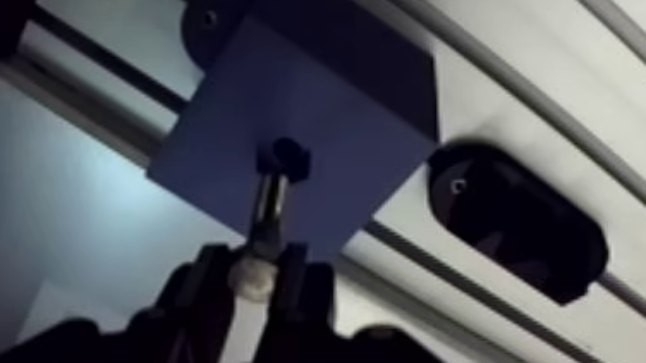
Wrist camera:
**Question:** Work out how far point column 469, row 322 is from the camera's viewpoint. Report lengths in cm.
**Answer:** The depth is 35.0 centimeters.

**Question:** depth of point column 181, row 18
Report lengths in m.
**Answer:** Point column 181, row 18 sits about 0.272 meters away.

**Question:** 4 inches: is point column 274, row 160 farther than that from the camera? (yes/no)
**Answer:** yes

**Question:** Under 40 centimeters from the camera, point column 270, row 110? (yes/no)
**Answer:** yes

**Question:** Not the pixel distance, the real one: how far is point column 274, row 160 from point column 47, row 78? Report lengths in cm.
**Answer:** roughly 14.1 centimeters

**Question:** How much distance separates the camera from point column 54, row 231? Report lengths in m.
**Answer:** Roughly 0.332 meters.

